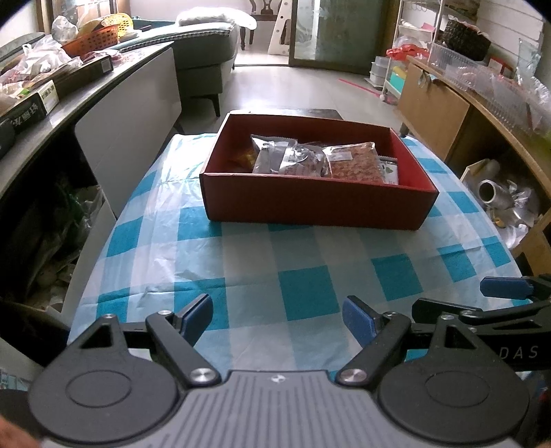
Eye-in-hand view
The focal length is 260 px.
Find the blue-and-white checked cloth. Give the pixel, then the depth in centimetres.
<296, 262>, 27.8 centimetres

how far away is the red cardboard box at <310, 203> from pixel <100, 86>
approx 46.0 centimetres

